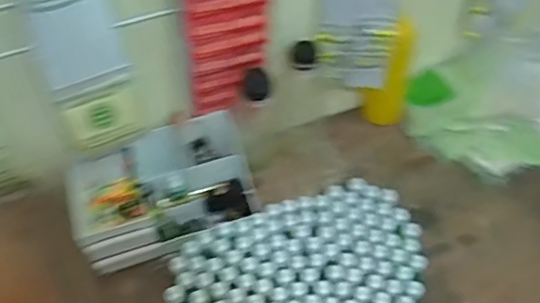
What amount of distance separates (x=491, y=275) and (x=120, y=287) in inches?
19.58

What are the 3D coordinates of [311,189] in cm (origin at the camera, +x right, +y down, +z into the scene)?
(6.3, 5.7, 84.2)

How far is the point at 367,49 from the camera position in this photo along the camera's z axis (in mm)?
763

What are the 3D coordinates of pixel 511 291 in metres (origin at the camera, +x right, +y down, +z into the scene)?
(0.322, 0.186, 0.748)

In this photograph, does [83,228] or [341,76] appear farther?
[341,76]

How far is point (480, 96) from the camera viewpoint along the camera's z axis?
853 mm

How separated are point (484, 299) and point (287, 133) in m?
0.360

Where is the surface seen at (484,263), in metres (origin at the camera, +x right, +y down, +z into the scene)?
(0.295, 0.155, 0.771)

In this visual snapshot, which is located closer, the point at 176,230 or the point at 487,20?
the point at 176,230

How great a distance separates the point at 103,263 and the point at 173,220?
0.353 feet

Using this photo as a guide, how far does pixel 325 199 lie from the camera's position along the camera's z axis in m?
0.767

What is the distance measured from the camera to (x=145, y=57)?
2.248 feet

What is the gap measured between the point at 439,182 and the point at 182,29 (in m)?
0.436

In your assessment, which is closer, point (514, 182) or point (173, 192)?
point (173, 192)

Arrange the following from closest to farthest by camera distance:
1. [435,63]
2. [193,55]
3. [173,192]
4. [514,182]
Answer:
[193,55] < [173,192] < [514,182] < [435,63]

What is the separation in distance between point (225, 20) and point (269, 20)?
55mm

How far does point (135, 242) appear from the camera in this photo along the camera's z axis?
0.732m

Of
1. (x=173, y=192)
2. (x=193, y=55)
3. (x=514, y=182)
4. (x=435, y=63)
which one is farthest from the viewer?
(x=435, y=63)

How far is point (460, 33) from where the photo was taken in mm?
875

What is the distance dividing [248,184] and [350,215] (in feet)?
0.474

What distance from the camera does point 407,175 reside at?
2.776 feet

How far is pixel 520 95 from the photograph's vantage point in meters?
0.845

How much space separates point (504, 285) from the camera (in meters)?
0.752
